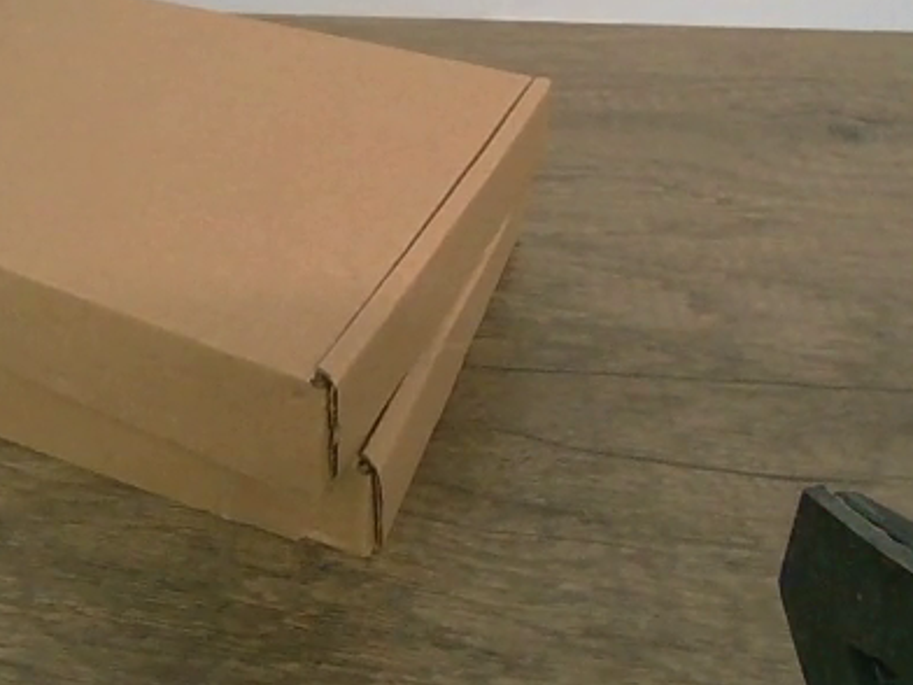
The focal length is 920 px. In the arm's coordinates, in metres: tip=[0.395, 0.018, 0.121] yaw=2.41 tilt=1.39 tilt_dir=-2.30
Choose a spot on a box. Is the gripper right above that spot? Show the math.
Box: at (208, 224)
Going straight down, the gripper lands: below the picture
Error right in the picture ≈ -0.038 m
Error up in the picture ≈ 0.118 m
Picture right, in the arm's axes = (cos(yaw), sin(yaw)) = (cos(2.41), sin(2.41)) = (-0.744, 0.668)
Picture up, in the arm's axes = (-sin(yaw), cos(yaw)) = (-0.668, -0.744)
Move = error right · picture right + error up · picture up = -0.038 · (-0.744, 0.668) + 0.118 · (-0.668, -0.744) = (-0.051, -0.113) m
New position = tip + move = (0.395, 0.018) + (-0.051, -0.113) = (0.344, -0.095) m
Length of the move = √((-0.051)² + (-0.113)²) = 0.124 m
Lined up (within 0.02 m)? 0.124 ≥ 0.02, so no
